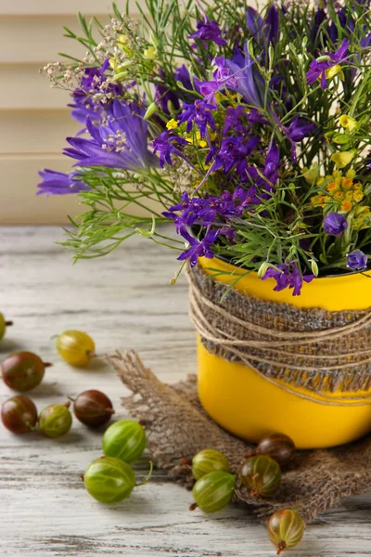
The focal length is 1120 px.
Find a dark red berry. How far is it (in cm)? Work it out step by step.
Pixel: (93, 408)
Endpoints: (74, 401), (111, 415)
Apparent size = √((111 - 74)² + (415 - 401)²) = 40 px
Real size ≈ 1.9 cm
Depth = focal length · real size / apparent size = 1120 · 1.9 / 40 = 53.2 cm
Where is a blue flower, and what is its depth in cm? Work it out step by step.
Pixel: (115, 140)
Endpoints: (65, 153), (147, 132)
Apparent size = √((147 - 65)² + (153 - 132)²) = 85 px
Real size ≈ 3.6 cm
Depth = focal length · real size / apparent size = 1120 · 3.6 / 85 = 47.4 cm
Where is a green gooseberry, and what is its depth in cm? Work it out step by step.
Pixel: (109, 480)
Endpoints: (83, 476), (134, 483)
Apparent size = √((134 - 83)² + (483 - 476)²) = 51 px
Real size ≈ 2.2 cm
Depth = focal length · real size / apparent size = 1120 · 2.2 / 51 = 48.3 cm
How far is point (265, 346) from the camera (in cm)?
48.3
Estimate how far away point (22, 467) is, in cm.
51.7
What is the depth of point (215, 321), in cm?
50.1
